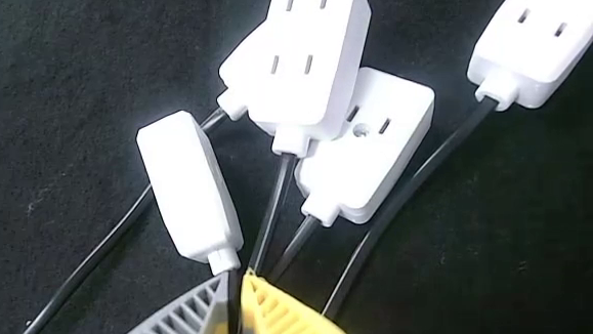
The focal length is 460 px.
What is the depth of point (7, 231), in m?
0.204
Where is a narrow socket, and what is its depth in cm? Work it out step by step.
Location: (185, 194)
Edge pixels: (157, 208), (226, 183)
Apparent span = sqrt((226 - 157)**2 + (208 - 183)**2) = 73 px
Actual span ~ 2.6 cm
Depth = focal length * actual span / apparent span = 460 * 2.6 / 73 = 16.4 cm
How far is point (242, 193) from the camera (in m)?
0.184
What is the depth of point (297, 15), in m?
0.155
